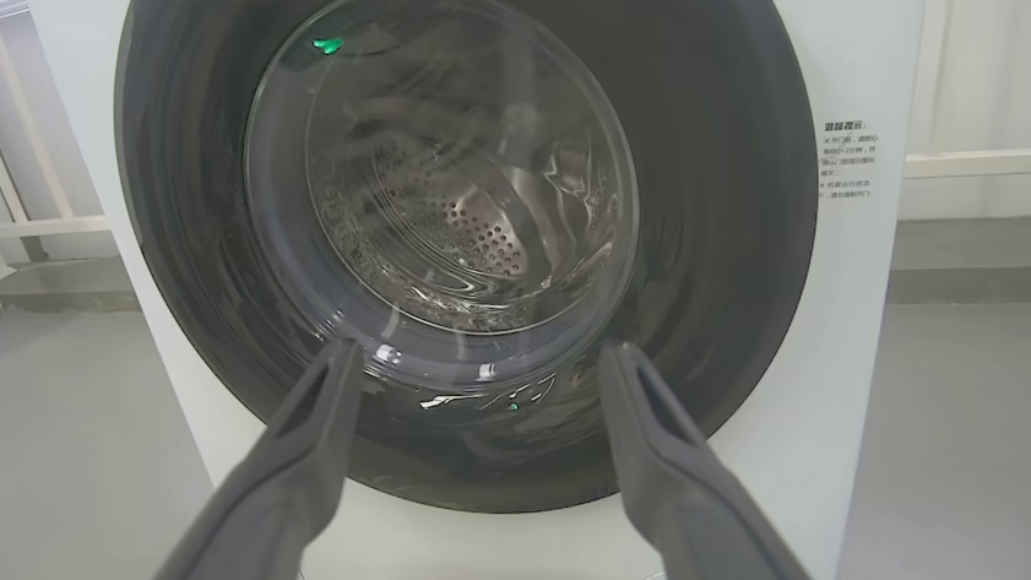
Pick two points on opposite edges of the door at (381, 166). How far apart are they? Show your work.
Actual span ≈ 46.4 cm
Opposite edges: (119, 166), (817, 166)
Span in pixels = 817 - 119 = 698 px
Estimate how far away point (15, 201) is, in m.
1.805
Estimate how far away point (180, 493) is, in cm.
93.3
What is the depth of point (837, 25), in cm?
32.0
